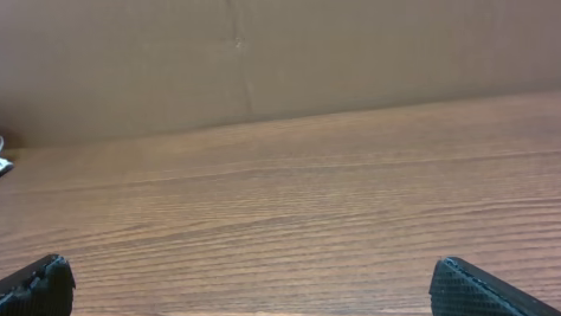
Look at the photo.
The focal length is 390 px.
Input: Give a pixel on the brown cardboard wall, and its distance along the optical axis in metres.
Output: (232, 19), 0.561m
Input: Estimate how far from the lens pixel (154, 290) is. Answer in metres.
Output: 0.349m.
